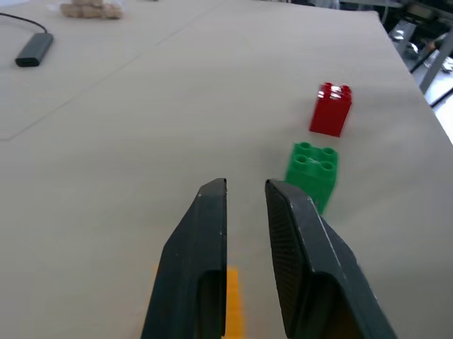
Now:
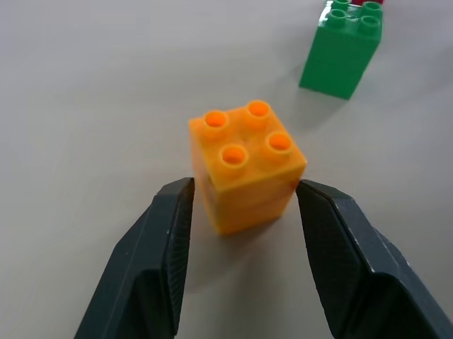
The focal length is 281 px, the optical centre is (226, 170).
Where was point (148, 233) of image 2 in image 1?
on the gripper
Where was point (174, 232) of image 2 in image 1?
on the gripper
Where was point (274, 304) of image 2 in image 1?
out of view
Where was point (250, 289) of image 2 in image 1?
out of view
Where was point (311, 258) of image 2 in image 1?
on the gripper
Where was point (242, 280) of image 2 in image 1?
out of view
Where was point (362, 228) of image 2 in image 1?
on the gripper
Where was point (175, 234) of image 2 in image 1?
on the gripper
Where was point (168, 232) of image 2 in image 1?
on the gripper
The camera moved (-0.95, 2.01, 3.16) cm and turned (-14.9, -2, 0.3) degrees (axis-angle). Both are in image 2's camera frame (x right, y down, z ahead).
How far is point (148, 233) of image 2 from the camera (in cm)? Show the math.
Match in image 1: it moves with the camera, so can't triangulate
Estimated depth ≈ 6.5 cm
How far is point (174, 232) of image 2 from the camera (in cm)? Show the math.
Match in image 1: it moves with the camera, so can't triangulate
Estimated depth ≈ 6.7 cm
